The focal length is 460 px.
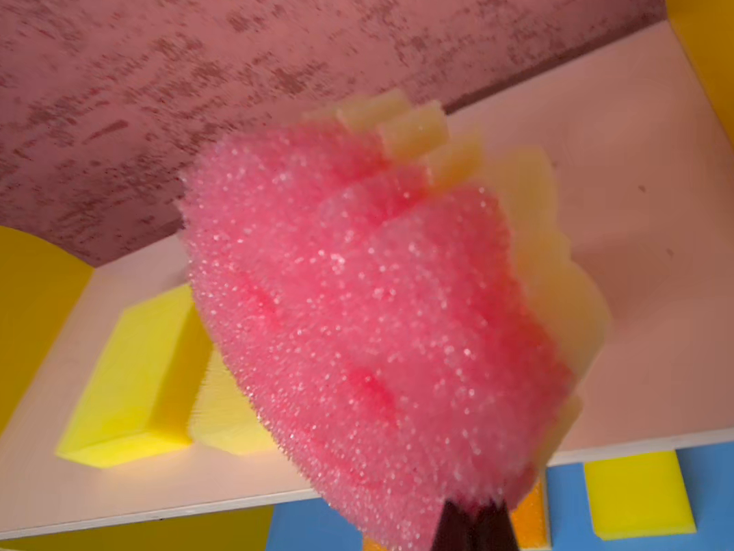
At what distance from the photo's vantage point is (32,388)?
0.413m

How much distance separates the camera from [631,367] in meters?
0.144

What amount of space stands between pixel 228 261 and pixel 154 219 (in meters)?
0.515

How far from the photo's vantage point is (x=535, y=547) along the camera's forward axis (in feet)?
1.160

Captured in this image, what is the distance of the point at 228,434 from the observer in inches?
8.51

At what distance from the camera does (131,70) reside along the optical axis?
424 millimetres

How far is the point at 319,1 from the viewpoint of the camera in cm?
33.9

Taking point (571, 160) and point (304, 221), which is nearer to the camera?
point (304, 221)

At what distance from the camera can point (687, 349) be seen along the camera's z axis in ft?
0.444

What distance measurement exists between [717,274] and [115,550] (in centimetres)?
48.2

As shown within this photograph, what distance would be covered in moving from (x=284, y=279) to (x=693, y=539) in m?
0.363

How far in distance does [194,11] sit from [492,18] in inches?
8.60

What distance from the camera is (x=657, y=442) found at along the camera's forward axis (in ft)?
0.430

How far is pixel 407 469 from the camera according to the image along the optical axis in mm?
96

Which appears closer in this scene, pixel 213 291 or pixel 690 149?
pixel 213 291

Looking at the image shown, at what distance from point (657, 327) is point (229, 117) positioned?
1.309 ft

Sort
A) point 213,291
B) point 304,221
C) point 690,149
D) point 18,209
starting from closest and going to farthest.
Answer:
point 304,221 < point 213,291 < point 690,149 < point 18,209

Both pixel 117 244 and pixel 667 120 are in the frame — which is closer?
pixel 667 120

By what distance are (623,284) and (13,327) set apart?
0.443m

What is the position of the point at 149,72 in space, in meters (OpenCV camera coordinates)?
(-0.172, -0.157, 0.422)

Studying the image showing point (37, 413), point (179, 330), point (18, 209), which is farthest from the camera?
point (18, 209)

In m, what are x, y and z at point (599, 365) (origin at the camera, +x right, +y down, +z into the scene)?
(0.083, 0.030, 0.152)

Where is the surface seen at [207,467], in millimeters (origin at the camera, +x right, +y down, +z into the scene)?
(-72, 86, 247)
